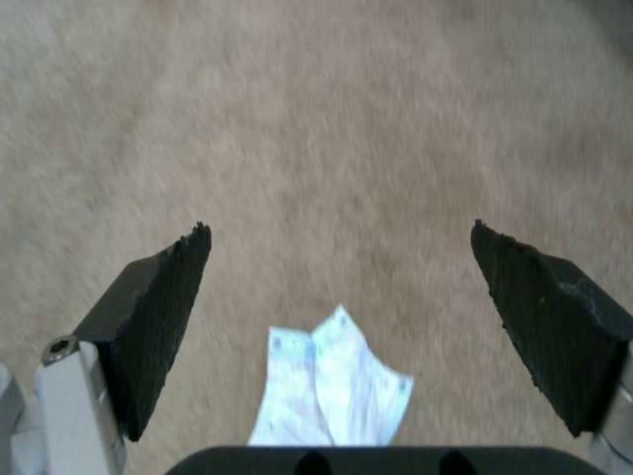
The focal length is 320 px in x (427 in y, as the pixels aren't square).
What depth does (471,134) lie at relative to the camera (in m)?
0.436

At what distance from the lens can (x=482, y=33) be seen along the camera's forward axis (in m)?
0.569

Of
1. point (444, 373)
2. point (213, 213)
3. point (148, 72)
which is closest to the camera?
point (444, 373)

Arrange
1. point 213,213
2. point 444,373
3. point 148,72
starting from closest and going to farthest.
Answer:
point 444,373, point 213,213, point 148,72

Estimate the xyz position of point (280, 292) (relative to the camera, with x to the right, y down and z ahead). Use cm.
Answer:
(-3.5, 4.2, 30.5)

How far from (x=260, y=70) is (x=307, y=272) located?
10.81 inches

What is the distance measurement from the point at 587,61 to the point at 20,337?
812 millimetres

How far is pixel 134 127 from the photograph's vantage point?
0.402 metres

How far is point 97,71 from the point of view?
1.487ft

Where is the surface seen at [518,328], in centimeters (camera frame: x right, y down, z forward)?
(6.1, 2.2, 9.7)

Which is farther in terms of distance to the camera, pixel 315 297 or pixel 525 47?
pixel 525 47

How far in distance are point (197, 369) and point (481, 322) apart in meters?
0.259

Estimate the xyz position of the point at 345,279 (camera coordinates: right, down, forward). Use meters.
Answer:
(0.028, 0.033, 0.316)

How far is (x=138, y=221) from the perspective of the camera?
33.5 cm

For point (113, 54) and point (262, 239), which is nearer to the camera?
point (262, 239)

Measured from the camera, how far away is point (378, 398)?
0.811 ft

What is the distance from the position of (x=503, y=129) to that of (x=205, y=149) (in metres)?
0.401

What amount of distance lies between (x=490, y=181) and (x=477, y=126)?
8.0 cm

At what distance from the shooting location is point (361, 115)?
0.440m

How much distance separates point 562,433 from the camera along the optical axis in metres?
0.259

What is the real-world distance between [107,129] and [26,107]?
0.374 feet

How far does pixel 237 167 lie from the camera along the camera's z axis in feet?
1.243

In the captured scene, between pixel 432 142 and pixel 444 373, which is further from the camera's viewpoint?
pixel 432 142
